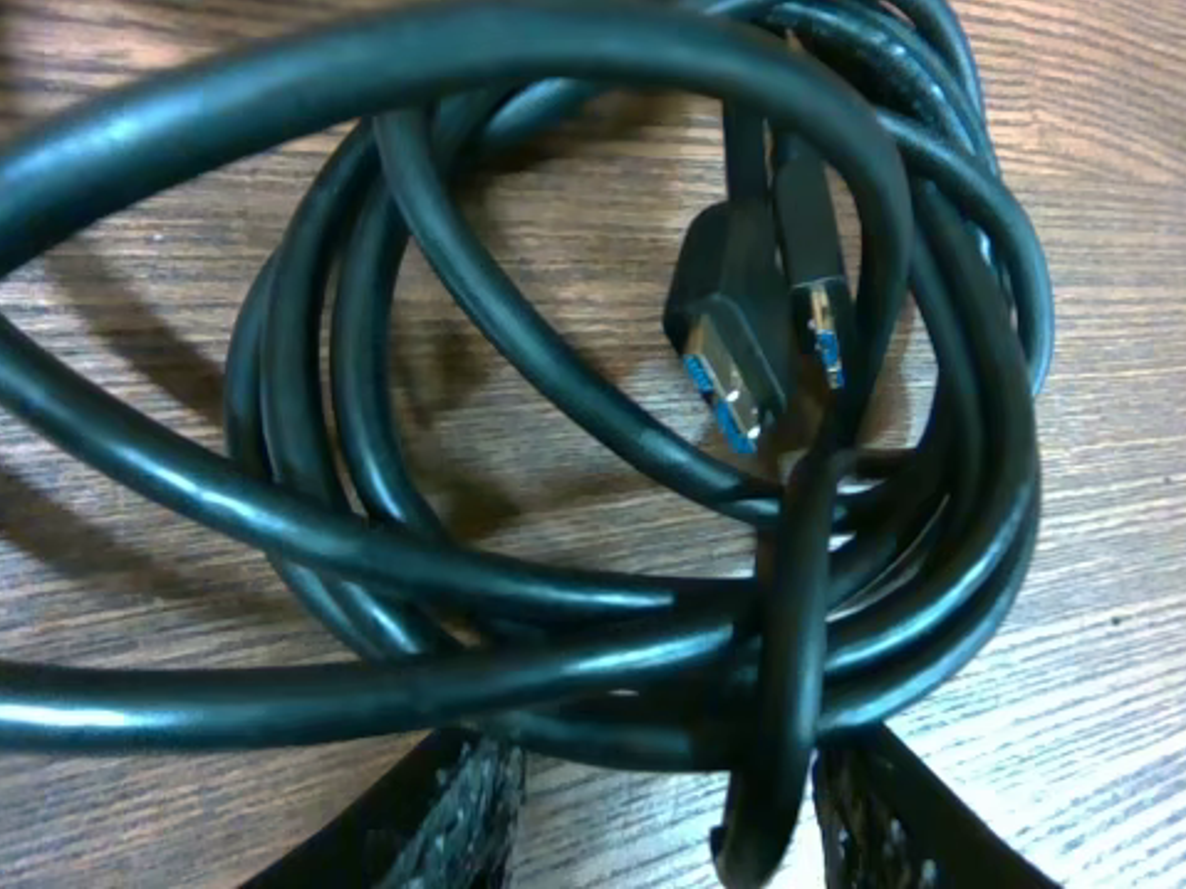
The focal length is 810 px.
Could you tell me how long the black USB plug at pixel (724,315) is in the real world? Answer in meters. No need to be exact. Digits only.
0.03
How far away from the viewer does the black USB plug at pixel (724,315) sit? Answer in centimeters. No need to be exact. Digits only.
10
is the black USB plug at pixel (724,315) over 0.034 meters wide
nope
